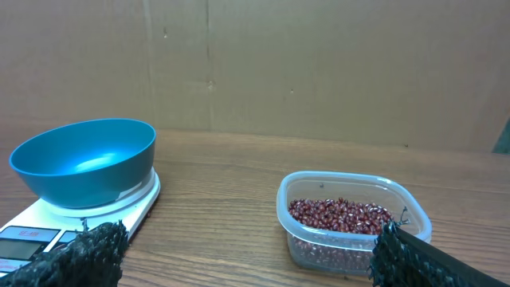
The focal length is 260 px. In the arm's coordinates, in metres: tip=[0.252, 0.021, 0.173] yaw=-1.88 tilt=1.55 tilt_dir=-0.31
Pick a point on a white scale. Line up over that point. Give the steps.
White scale: pixel (45, 227)
Where the gripper would land: below the picture
Error right in the picture ~ -0.248 m
Error up in the picture ~ 0.162 m
Picture right, in the arm's axes = (cos(yaw), sin(yaw)) = (cos(-1.88), sin(-1.88)) = (-0.304, -0.953)
Picture up, in the arm's axes = (-sin(yaw), cos(yaw)) = (0.953, -0.304)
Move = error right * picture right + error up * picture up = -0.248 * (-0.304, -0.953) + 0.162 * (0.953, -0.304) = (0.230, 0.187) m
Target = tip + move = (0.252, 0.021) + (0.230, 0.187) = (0.482, 0.208) m
Distance to move = sqrt(0.230**2 + 0.187**2) = 0.296 m
Lined up to begin with (within 0.02 m)? 0.296 >= 0.02, so no
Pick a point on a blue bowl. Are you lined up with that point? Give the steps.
Blue bowl: pixel (84, 162)
Where the gripper would land: below the picture
Error right in the picture ~ -0.262 m
Error up in the picture ~ 0.274 m
Picture right, in the arm's axes = (cos(yaw), sin(yaw)) = (cos(-1.88), sin(-1.88)) = (-0.304, -0.953)
Picture up, in the arm's axes = (-sin(yaw), cos(yaw)) = (0.953, -0.304)
Move = error right * picture right + error up * picture up = -0.262 * (-0.304, -0.953) + 0.274 * (0.953, -0.304) = (0.341, 0.166) m
Target = tip + move = (0.252, 0.021) + (0.341, 0.166) = (0.593, 0.187) m
Distance to move = sqrt(0.341**2 + 0.166**2) = 0.379 m
Lined up (within 0.02 m)? 0.379 >= 0.02, so no
